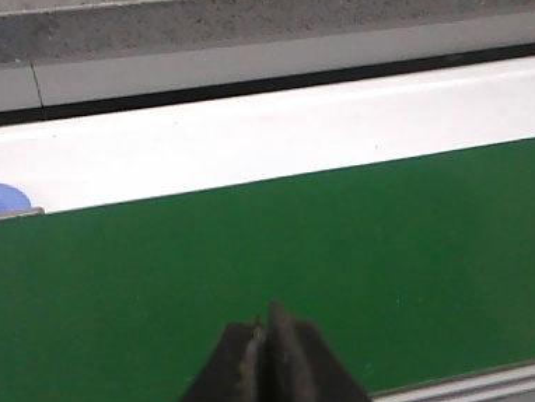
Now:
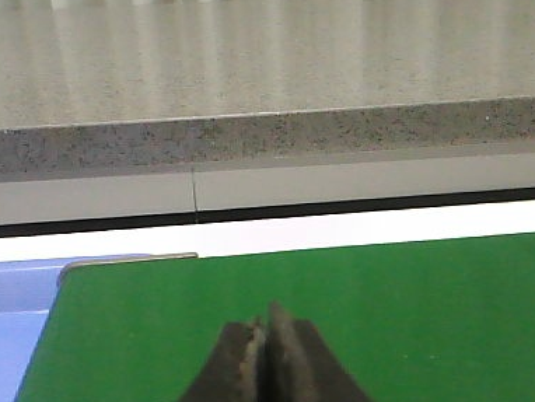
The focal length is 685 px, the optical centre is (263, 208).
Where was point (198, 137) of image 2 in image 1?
[32, 34]
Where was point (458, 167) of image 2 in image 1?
[313, 48]
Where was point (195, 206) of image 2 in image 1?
[40, 101]
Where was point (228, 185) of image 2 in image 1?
[75, 78]
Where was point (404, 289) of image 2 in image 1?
[251, 241]
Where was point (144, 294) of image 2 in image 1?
out of view
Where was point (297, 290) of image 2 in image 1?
[148, 250]
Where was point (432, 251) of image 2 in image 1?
[279, 190]
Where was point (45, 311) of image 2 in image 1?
out of view
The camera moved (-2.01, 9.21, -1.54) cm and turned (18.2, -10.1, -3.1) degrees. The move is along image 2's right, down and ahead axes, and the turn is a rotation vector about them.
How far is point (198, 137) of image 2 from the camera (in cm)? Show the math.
In image 1: (32, 34)
Lens distortion: small
With the camera's turn undone = (32, 34) rotated by (-18.2, 10.1, 3.1) degrees = (169, 250)
Disparity in y = 250 − 137 = 113 px
Pixels from centre = 250 − 208 = 42 px
Depth = (focal length × move down − pixels from centre × move ahead) / disparity = (685 × 9.21 − 42 × (-1.54)) / 113 = (6308.85 − (-64.68)) / 113 = 6373.53 / 113 = 56.4 cm
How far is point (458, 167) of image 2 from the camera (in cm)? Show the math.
In image 1: (313, 48)
Lens distortion: small
With the camera's turn undone = (313, 48) rotated by (-18.2, 10.1, 3.1) degrees = (439, 274)
Disparity in y = 274 − 167 = 107 px
Pixels from centre = 274 − 208 = 66 px
Depth = (focal length × move down − pixels from centre × move ahead) / disparity = (685 × 9.21 − 66 × (-1.54)) / 107 = (6308.85 − (-101.64)) / 107 = 6410.49 / 107 = 59.9 cm
